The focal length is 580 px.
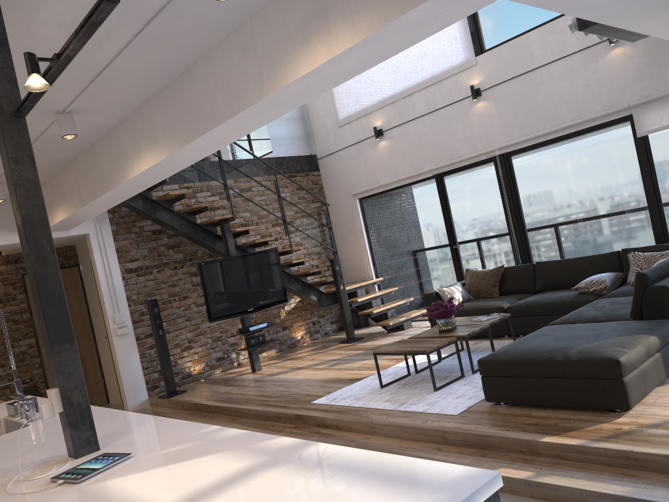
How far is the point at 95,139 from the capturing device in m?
4.92

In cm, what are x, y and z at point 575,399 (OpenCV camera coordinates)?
(150, 87, 359)

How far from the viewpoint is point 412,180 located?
8292 mm

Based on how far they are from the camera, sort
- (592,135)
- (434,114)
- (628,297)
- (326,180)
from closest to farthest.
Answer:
1. (628,297)
2. (592,135)
3. (434,114)
4. (326,180)

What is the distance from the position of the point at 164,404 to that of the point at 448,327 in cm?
368

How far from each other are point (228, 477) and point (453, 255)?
6.66 meters

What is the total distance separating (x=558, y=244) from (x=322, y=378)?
3265 mm

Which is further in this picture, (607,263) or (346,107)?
(346,107)

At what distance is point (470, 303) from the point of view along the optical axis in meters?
6.67

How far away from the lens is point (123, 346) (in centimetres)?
717

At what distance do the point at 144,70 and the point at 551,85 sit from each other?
480 centimetres

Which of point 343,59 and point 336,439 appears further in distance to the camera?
point 336,439

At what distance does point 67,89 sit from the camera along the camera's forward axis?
3664mm

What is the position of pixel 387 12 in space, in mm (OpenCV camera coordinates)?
(231, -1072, 2513)

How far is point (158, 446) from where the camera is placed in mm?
2270

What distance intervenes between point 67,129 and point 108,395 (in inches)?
225

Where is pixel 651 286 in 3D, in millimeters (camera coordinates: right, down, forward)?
(2259, 190, 4125)

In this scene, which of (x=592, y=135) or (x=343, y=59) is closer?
(x=343, y=59)

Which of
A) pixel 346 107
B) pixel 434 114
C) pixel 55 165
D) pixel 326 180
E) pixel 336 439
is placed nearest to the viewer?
pixel 336 439

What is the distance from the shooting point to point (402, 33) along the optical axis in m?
2.67

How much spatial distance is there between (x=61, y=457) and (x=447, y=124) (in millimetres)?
6479

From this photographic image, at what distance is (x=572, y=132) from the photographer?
658 cm

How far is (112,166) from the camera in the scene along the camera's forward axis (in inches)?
191
